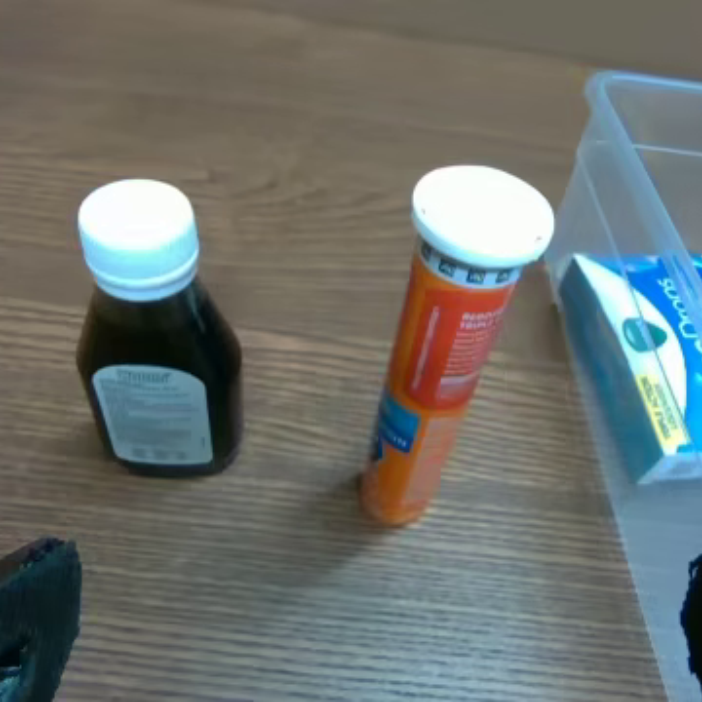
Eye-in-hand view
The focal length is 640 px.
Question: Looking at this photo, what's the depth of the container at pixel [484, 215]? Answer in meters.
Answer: 0.144 m.

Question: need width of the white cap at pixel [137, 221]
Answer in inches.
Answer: Close to 1.1 in.

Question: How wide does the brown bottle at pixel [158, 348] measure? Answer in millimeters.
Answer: Probably around 42 mm.

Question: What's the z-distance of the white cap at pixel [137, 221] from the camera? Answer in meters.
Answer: I'd say 0.165 m.

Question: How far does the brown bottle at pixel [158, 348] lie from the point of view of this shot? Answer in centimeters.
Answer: Maybe 18.6 cm.

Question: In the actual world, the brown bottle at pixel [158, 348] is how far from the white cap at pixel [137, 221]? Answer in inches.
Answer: Around 1.5 in.

